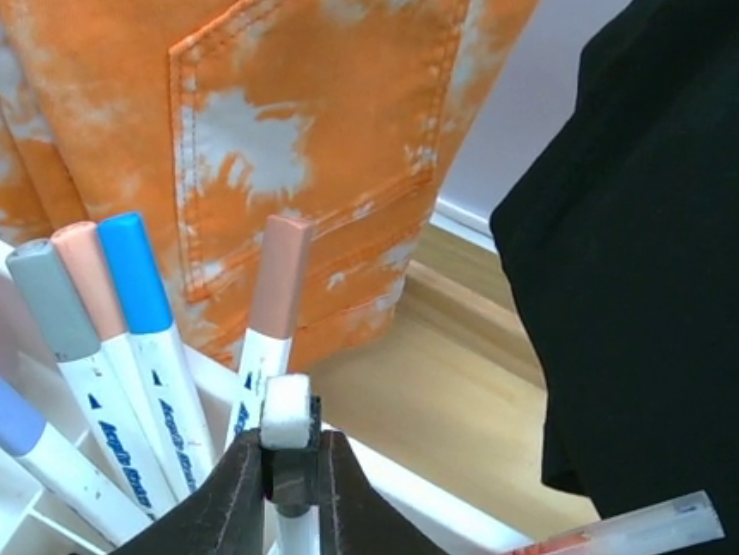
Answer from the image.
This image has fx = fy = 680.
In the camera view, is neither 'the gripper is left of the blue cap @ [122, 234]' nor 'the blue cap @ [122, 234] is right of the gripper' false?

no

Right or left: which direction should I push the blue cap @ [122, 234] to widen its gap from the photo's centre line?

left

